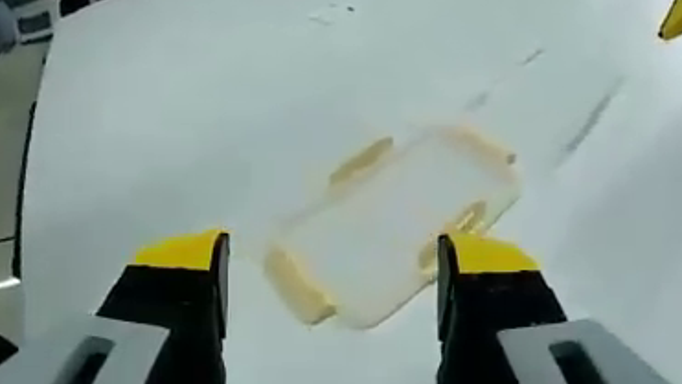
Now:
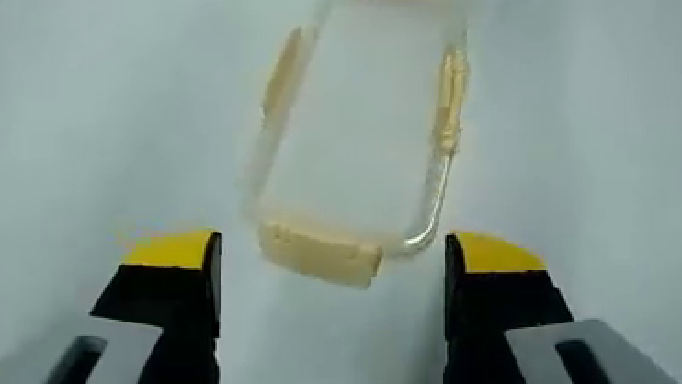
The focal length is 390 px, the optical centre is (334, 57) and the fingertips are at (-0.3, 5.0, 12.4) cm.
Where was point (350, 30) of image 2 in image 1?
[427, 161]
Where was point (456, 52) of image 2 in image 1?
[487, 210]
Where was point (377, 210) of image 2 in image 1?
[352, 286]
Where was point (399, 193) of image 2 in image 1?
[375, 289]
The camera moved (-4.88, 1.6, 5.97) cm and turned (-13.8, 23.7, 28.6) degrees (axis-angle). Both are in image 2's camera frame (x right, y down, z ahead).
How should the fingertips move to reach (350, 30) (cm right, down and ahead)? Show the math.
Same point in image 1: (427, 161)
Lens distortion: too large to triangulate
Depth by eye ~ 26.8 cm
Right of the camera = (x - centre x) * depth / focal length = (350 - 334) * 26.8 / 390 = 1.1 cm
Down from the camera = (y - centre y) * depth / focal length = (30 - 57) * 26.8 / 390 = -1.9 cm
From the fingertips = (right, down, depth) - fingertips = (1.1, -1.9, 26.8) - (-0.3, 5.0, 12.4) = (1.4, -6.9, 14.4) cm
Between the fingers? no
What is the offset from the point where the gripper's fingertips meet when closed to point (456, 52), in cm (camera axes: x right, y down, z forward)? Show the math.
Same point in image 1: (487, 210)
Lens distortion: too large to triangulate
Depth by eye ~ 23.7 cm
Right of the camera ~ 7.7 cm
Down from the camera ~ -0.3 cm
From the fingertips = (right, down, depth) - fingertips = (7.7, -0.3, 23.7) - (-0.3, 5.0, 12.4) = (8.0, -5.3, 11.3) cm
Between the fingers? no
